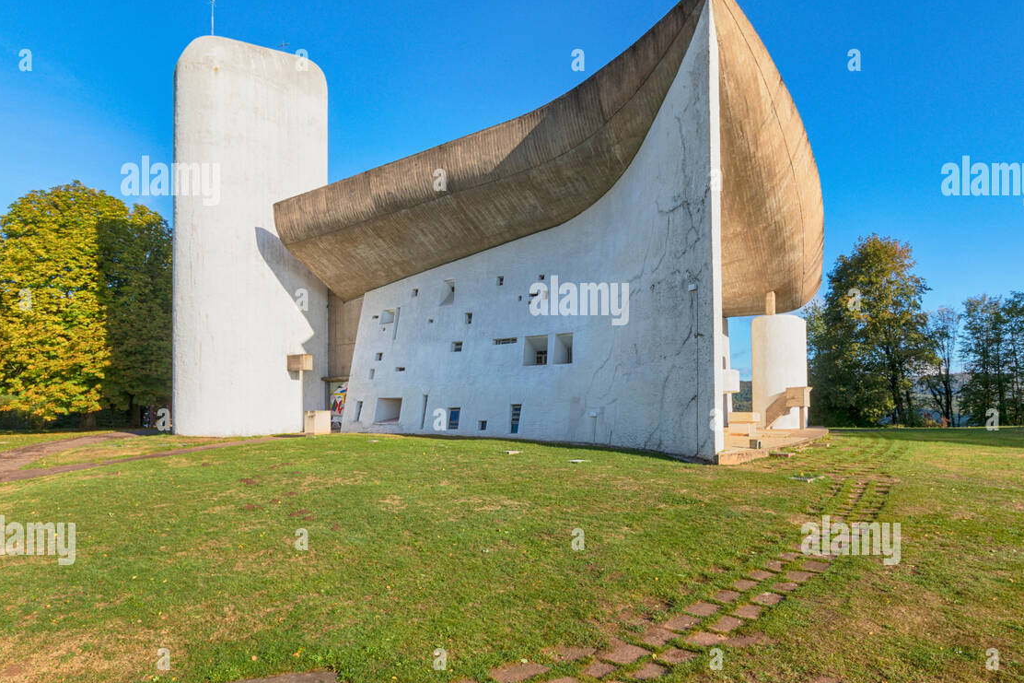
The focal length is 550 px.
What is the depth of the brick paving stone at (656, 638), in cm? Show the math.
Edge pixels: (642, 636), (675, 636)
True span: about 24.9 cm
Apparent span = 675 - 642 = 33 px
Distance from the camera = focal length * true span / apparent span = 550 * 24.9 / 33 = 415.0 cm
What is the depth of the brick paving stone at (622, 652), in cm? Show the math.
Edge pixels: (601, 657), (649, 653)
True span: about 34.2 cm
Apparent span = sqrt((649 - 601)^2 + (657 - 653)^2) = 48 px
Distance from the camera = focal length * true span / apparent span = 550 * 34.2 / 48 = 391.9 cm
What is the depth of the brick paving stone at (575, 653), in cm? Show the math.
Edge pixels: (554, 653), (594, 652)
True span: about 27.9 cm
Apparent span = sqrt((594 - 554)^2 + (653 - 652)^2) = 40 px
Distance from the camera = focal length * true span / apparent span = 550 * 27.9 / 40 = 383.6 cm
